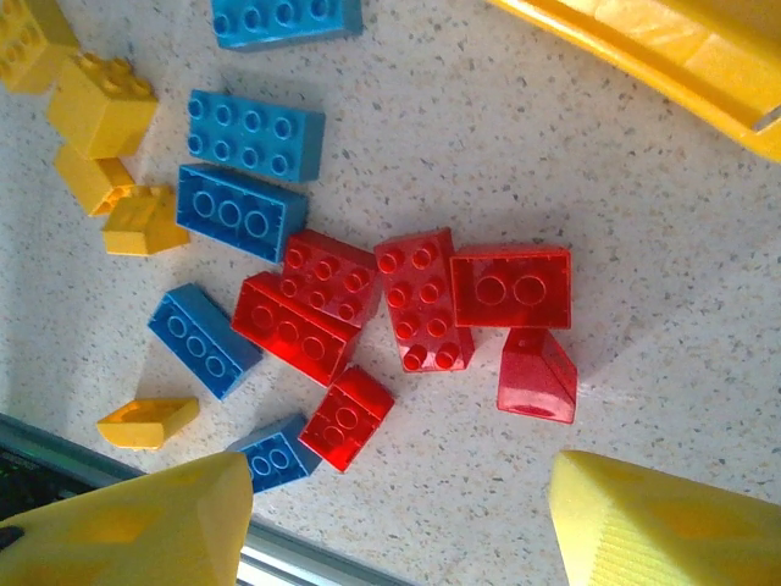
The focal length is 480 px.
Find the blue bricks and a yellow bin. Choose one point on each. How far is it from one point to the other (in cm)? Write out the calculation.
Blue bricks: pixel (250, 134), depth ≈ 22.0 cm
Yellow bin: pixel (635, 49), depth ≈ 14.5 cm
Offset in the image plane ≈ 14.0 cm
Depth offset = 22.0 - 14.5 = 7.5 cm
Straight-line distance = √(offset in the image plane² + depth offset²) = √(14.0² + 7.5²) = 15.9 cm
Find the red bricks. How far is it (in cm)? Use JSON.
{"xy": [421, 299], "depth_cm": 21.6}
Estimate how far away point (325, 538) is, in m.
0.319
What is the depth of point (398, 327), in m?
0.220
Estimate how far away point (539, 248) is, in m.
0.196
